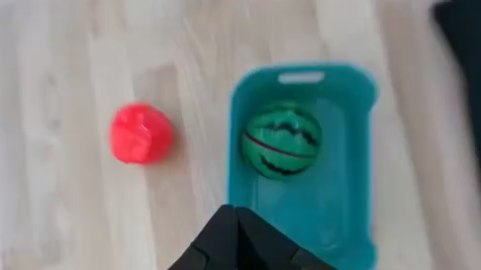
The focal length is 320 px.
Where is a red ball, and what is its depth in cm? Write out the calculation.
Position in the image: (142, 135)
Endpoints: (110, 134), (173, 134)
Span in pixels = 173 − 110 = 63 px
Real span ≈ 5.4 cm
Distance from the camera = focal length × real span ÷ span in pixels = 320 × 5.4 ÷ 63 = 27.4 cm
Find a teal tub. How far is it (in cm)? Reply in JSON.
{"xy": [356, 199], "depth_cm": 25.8}
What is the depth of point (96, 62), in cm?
34.3
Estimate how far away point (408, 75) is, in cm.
26.3
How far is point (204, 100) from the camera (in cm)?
30.8
